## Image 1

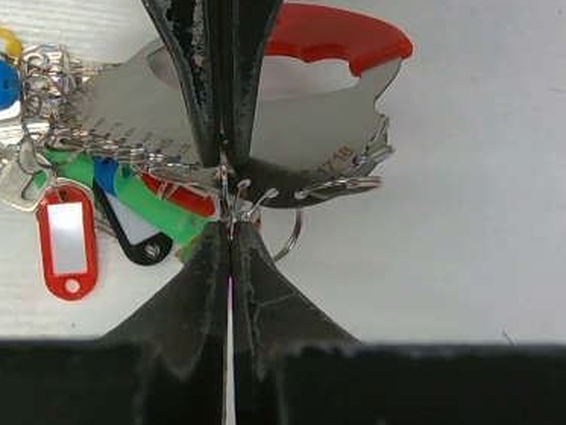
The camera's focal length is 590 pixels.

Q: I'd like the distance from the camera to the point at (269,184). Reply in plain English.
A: The point at (269,184) sits about 15.1 cm away.
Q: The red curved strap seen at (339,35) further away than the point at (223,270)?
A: yes
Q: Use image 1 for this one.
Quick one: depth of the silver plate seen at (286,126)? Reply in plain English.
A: The depth is 16.4 cm.
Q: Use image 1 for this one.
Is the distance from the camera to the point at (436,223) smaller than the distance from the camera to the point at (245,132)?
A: no
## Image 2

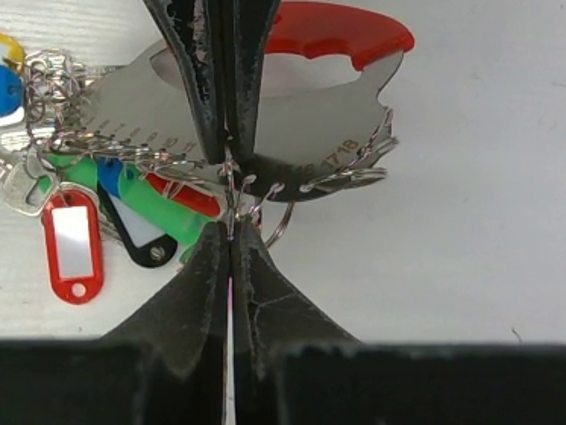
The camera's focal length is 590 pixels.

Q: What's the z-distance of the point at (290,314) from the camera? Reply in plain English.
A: Roughly 8.9 cm from the viewpoint.
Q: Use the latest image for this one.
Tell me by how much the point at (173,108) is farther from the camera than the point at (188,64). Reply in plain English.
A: The point at (173,108) is 7.8 cm farther back.
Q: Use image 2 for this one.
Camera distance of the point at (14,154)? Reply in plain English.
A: The depth is 24.1 cm.
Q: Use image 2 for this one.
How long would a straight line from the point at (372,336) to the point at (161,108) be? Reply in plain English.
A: approx 14.2 cm
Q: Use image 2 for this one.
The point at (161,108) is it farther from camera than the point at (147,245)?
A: no
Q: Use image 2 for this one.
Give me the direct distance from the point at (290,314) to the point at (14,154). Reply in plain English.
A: That's roughly 19.5 cm.
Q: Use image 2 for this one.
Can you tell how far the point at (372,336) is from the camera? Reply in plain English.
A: It's 27.6 cm away.
